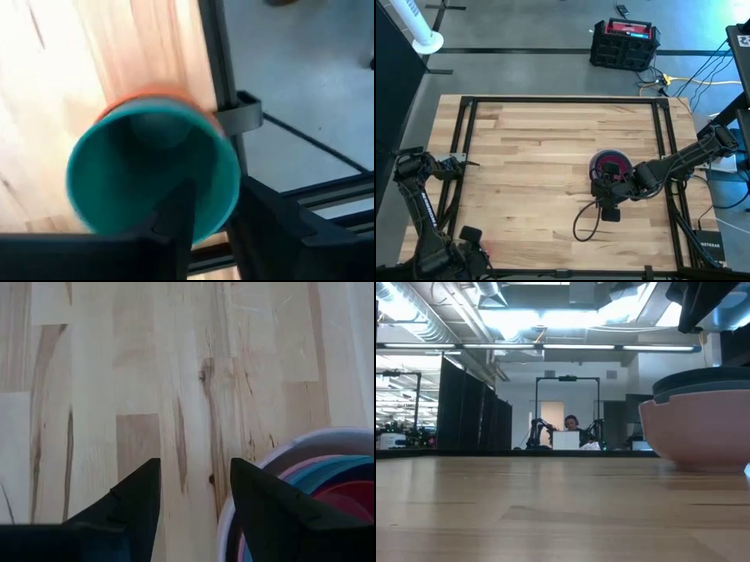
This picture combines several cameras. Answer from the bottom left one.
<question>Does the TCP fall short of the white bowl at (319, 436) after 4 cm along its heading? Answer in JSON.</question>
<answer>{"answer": true}</answer>
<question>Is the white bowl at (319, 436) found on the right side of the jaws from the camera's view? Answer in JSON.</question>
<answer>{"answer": true}</answer>
